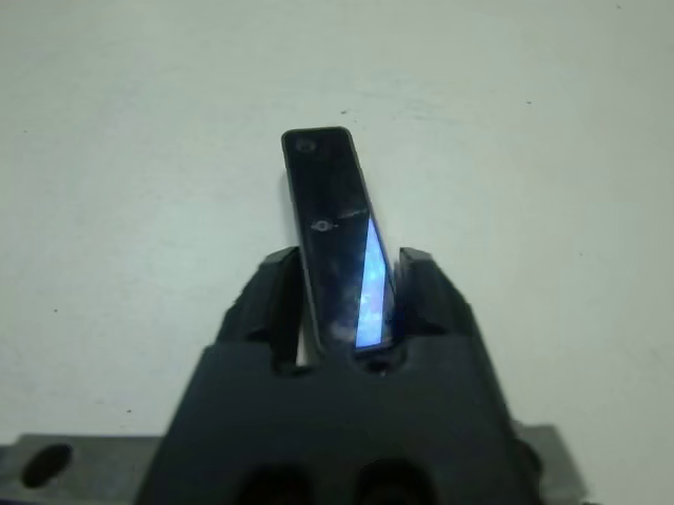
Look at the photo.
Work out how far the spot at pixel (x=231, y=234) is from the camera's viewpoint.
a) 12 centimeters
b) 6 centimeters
a)
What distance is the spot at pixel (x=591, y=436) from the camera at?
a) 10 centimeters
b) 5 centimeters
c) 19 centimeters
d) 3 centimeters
a)
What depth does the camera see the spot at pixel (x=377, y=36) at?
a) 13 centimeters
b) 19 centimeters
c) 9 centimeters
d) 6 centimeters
b)
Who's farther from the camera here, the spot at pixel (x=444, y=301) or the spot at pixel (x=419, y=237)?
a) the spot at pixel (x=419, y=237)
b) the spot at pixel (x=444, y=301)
a)
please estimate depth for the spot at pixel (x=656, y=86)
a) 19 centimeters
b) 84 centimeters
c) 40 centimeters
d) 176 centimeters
a)
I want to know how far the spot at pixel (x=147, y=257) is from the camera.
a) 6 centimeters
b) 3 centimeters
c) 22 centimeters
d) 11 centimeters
d)
